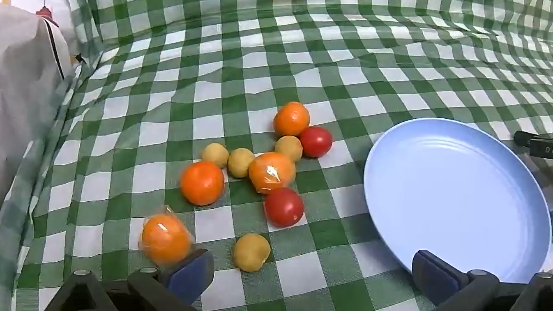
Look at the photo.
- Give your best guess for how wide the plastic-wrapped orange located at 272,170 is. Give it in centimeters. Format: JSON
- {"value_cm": 4.0}
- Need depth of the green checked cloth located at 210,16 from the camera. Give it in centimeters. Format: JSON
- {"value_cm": 44.0}
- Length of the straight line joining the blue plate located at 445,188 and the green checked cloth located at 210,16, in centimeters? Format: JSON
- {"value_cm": 44.2}
